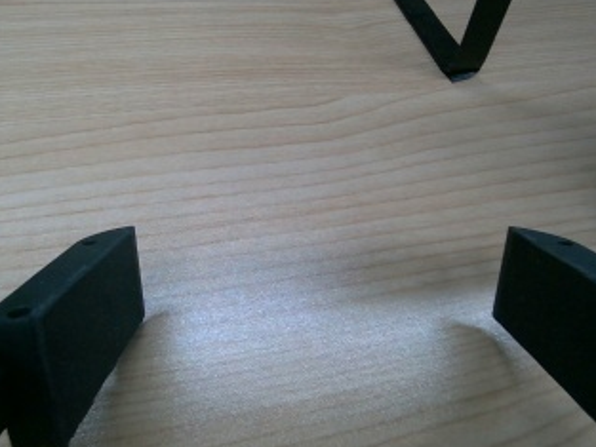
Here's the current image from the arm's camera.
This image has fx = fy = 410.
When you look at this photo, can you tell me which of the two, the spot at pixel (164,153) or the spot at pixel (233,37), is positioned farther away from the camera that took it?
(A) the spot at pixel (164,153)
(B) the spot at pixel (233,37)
(B) the spot at pixel (233,37)
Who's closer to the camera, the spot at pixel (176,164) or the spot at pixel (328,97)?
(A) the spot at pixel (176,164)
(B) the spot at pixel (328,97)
(A) the spot at pixel (176,164)
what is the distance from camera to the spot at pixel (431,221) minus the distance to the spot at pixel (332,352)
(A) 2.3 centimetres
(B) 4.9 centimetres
(A) 2.3 centimetres
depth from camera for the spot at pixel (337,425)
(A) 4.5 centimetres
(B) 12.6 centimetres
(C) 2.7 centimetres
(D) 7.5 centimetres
(D) 7.5 centimetres
